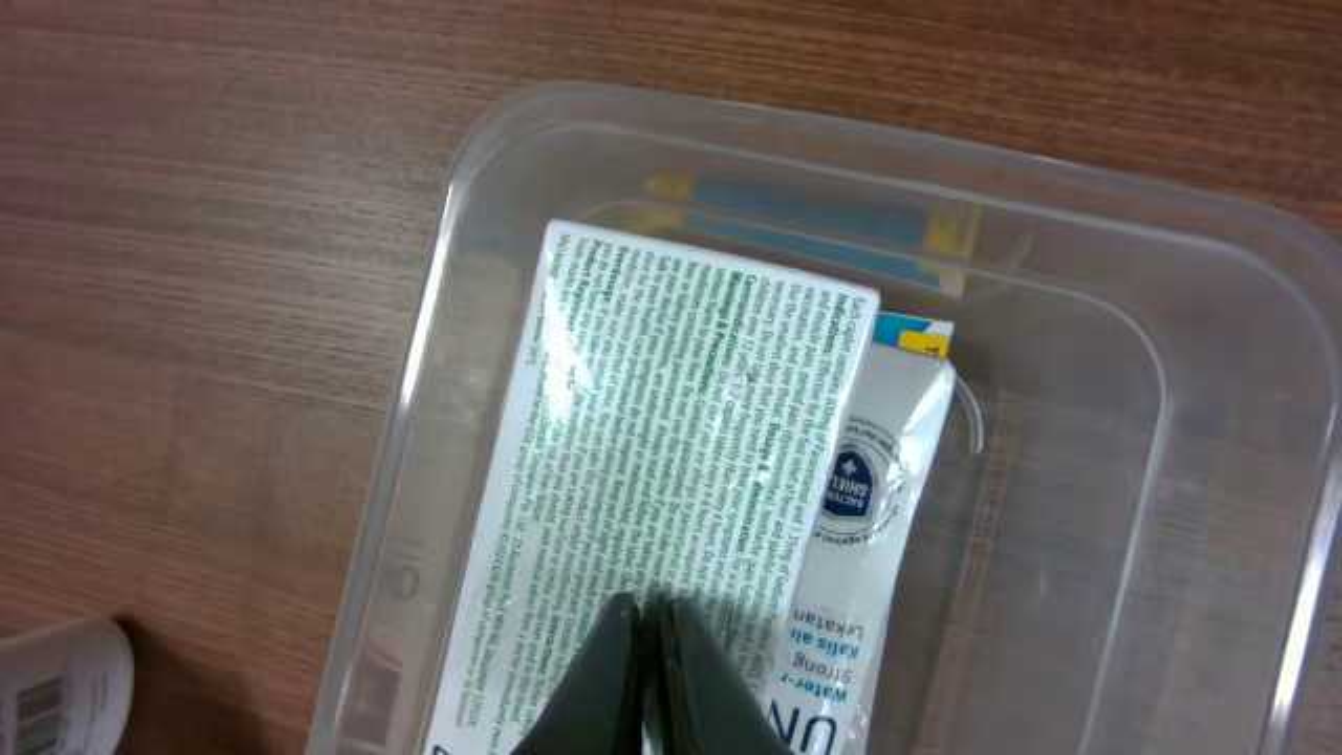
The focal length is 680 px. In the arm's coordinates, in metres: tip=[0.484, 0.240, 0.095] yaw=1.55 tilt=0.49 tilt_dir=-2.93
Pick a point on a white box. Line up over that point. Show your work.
White box: pixel (672, 420)
Where the gripper would land: (711, 512)
Error right in the image ≈ 0.000 m
Error up in the image ≈ 0.029 m
Image right, in the arm's axes = (cos(yaw), sin(yaw)) = (cos(1.55), sin(1.55)) = (0.021, 1.000)
Image up, in the arm's axes = (-sin(yaw), cos(yaw)) = (-1.000, 0.021)
Move = error right * image right + error up * image up = 0.000 * (0.021, 1.000) + 0.029 * (-1.000, 0.021) = (-0.029, 0.001) m
Goal = tip + move = (0.484, 0.240) + (-0.029, 0.001) = (0.455, 0.241) m
Distance to move = sqrt((-0.029)^2 + 0.001^2) = 0.029 m
Lined up before moving (within 0.02 m)? 0.029 >= 0.02, so no
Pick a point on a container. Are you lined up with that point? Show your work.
Container: pixel (841, 143)
Where the gripper would land: (711, 512)
Error right in the image ≈ 0.038 m
Error up in the image ≈ 0.108 m
Image right, in the arm's axes = (cos(yaw), sin(yaw)) = (cos(1.55), sin(1.55)) = (0.021, 1.000)
Image up, in the arm's axes = (-sin(yaw), cos(yaw)) = (-1.000, 0.021)
Move = error right * image right + error up * image up = 0.038 * (0.021, 1.000) + 0.108 * (-1.000, 0.021) = (-0.107, 0.040) m
Goal = tip + move = (0.484, 0.240) + (-0.107, 0.040) = (0.377, 0.280) m
Distance to move = sqrt((-0.107)^2 + 0.040^2) = 0.114 m
Lined up (within 0.02 m)? 0.114 >= 0.02, so no
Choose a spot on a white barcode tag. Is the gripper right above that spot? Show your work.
White barcode tag: pixel (53, 688)
Where the gripper would land: (711, 512)
Error right in the image ≈ -0.192 m
Error up in the image ≈ -0.052 m
Image right, in the arm's axes = (cos(yaw), sin(yaw)) = (cos(1.55), sin(1.55)) = (0.021, 1.000)
Image up, in the arm's axes = (-sin(yaw), cos(yaw)) = (-1.000, 0.021)
Move = error right * image right + error up * image up = -0.192 * (0.021, 1.000) + (-0.052) * (-1.000, 0.021) = (0.048, -0.193) m
Goal = tip + move = (0.484, 0.240) + (0.048, -0.193) = (0.532, 0.047) m
Distance to move = sqrt(0.048^2 + (-0.193)^2) = 0.199 m
Lined up (within 0.02 m)? 0.199 >= 0.02, so no
